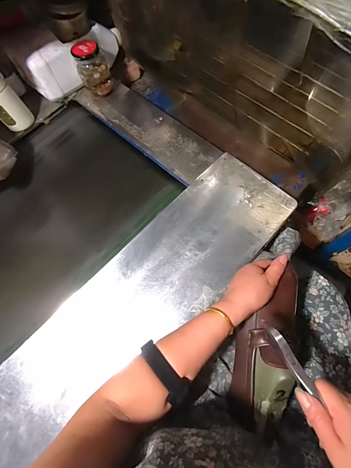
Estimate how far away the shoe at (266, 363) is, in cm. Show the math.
Opposite edges: (284, 271), (264, 428)
Physical size parallel to the image plane ≈ 25.4 cm
Size in the image = √((284 - 264)² + (428 - 271)²) = 158 px
Focal length ≈ 250 px
Distance = focal length × physical size / size in the image = 250 × 25.4 / 158 = 40.2 cm
